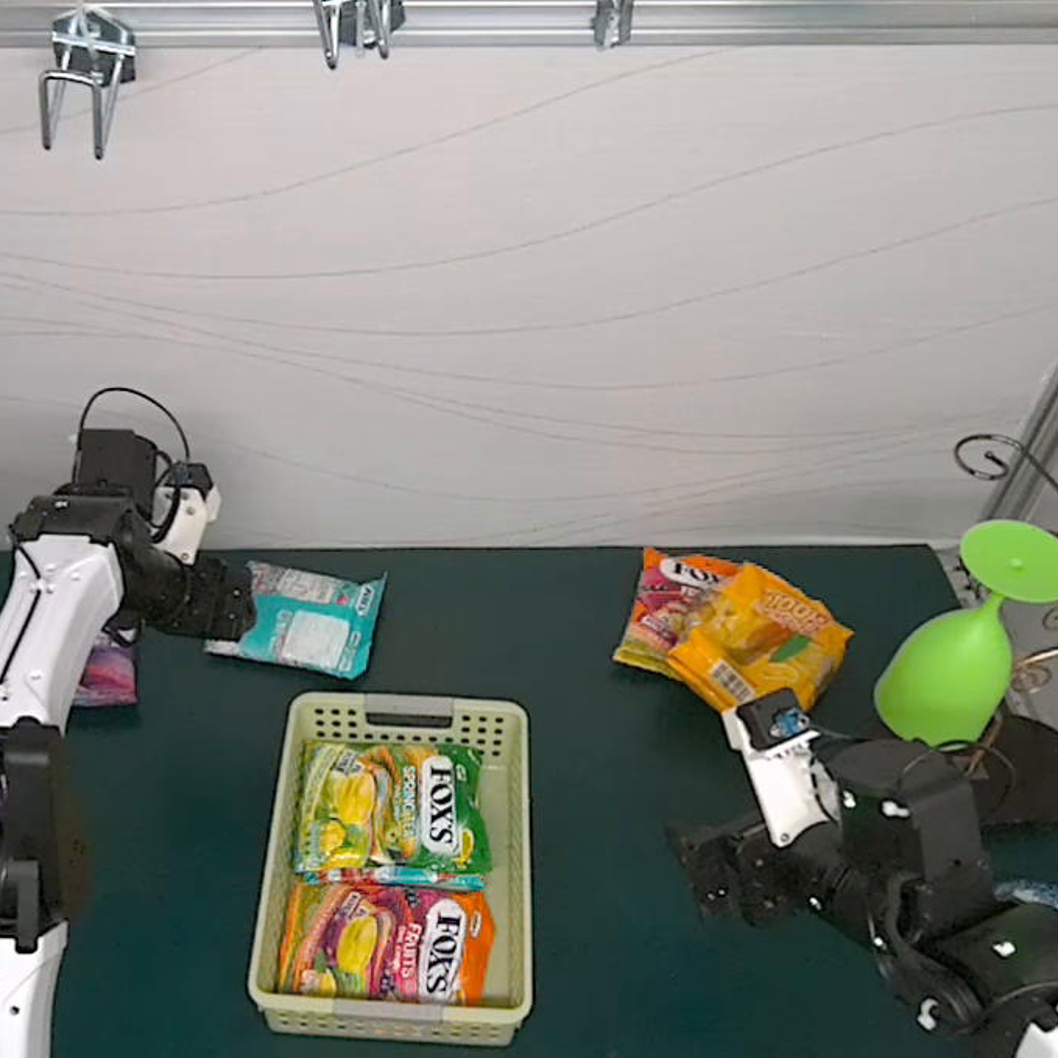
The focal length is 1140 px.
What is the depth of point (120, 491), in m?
0.85
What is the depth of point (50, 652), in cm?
69.1
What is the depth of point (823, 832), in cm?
70.2
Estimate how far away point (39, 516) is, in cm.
78.9
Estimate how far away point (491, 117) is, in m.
0.92
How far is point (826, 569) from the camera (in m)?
1.15
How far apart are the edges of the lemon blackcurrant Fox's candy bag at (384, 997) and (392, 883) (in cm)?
9.2
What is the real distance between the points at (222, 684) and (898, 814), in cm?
70.6
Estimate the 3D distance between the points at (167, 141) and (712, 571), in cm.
67.7
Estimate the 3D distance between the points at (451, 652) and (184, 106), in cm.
54.6
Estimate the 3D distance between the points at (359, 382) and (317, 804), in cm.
41.9
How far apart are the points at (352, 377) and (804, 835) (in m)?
0.64
